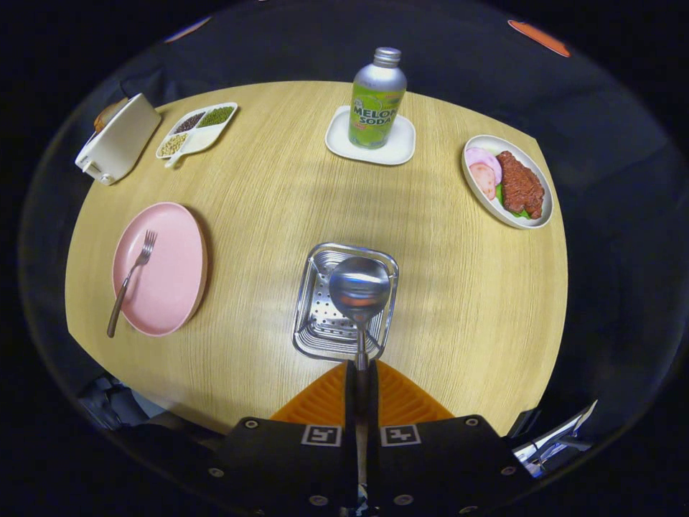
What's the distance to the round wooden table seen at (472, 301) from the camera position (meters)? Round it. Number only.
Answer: 0.28
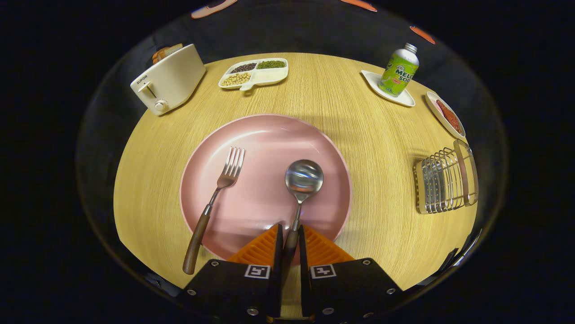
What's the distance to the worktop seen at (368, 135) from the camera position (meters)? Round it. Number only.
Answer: 0.22
